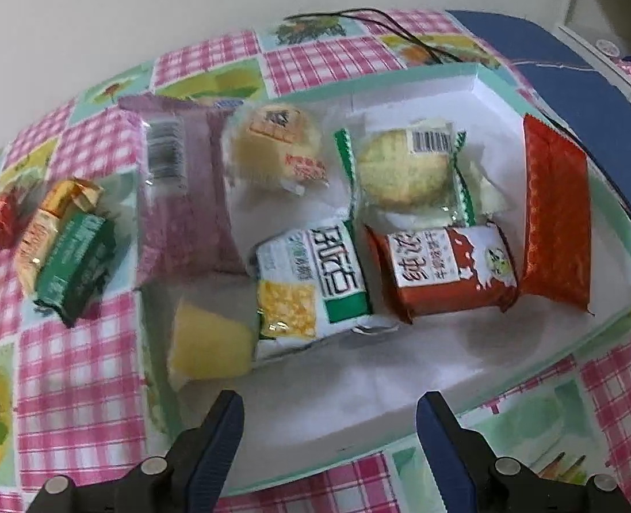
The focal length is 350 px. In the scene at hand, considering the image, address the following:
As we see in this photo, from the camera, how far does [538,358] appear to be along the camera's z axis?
0.161 m

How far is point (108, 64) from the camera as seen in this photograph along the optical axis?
367 millimetres

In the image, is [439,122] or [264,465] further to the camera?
[439,122]

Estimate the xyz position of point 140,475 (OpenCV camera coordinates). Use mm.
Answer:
(-41, 48, 62)

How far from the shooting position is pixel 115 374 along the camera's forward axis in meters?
0.184

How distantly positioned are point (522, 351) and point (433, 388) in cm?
5.7

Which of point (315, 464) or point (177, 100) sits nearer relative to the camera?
point (315, 464)

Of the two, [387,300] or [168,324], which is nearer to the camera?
[387,300]

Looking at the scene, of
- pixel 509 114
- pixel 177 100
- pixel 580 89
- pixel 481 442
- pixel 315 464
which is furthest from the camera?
pixel 580 89

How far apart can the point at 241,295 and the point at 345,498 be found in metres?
0.122

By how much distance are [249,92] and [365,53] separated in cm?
12.6

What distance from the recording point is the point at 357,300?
159mm

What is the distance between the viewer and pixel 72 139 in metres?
0.318

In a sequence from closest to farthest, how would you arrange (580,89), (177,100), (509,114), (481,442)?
1. (481,442)
2. (177,100)
3. (509,114)
4. (580,89)

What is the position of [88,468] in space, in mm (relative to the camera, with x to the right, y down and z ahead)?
(-140, 122, 153)

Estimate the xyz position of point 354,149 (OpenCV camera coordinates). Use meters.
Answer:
(0.023, -0.065, 0.207)

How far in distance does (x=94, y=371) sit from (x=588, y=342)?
31.0cm

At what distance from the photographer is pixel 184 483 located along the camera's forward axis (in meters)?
0.063

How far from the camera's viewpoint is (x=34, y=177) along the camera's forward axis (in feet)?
0.984

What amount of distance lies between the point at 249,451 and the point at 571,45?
0.720 m

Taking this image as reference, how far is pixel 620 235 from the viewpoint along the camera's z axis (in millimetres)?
176

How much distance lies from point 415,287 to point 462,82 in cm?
22.4

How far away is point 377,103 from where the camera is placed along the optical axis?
0.273 metres
